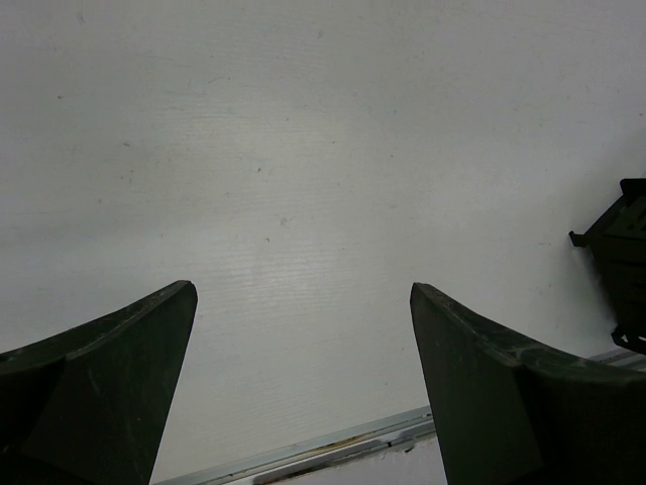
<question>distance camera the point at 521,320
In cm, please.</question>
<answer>44.1cm</answer>
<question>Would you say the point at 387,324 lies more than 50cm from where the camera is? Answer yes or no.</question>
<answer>no</answer>
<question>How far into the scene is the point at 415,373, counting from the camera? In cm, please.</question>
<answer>39.5cm</answer>
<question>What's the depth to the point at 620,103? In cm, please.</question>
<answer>45.3cm</answer>
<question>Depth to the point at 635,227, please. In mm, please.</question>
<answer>414mm</answer>
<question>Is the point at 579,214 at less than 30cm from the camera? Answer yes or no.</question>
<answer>no</answer>
